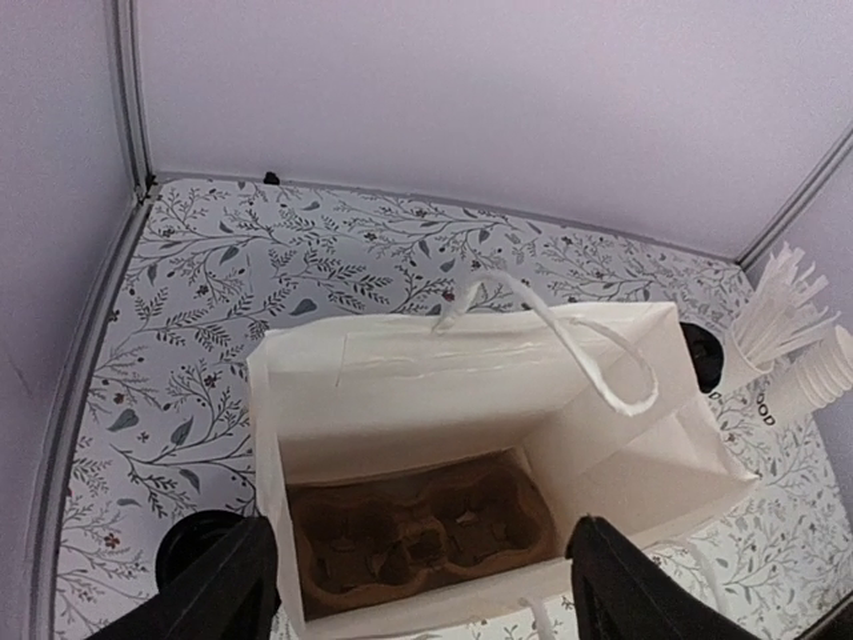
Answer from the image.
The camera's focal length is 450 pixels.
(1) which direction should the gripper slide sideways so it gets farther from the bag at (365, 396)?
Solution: right
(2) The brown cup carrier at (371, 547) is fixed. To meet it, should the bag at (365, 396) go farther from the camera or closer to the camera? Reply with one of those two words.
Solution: farther
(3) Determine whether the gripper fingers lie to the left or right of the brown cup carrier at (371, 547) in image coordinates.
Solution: right
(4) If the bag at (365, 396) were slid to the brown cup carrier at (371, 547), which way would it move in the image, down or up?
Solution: down
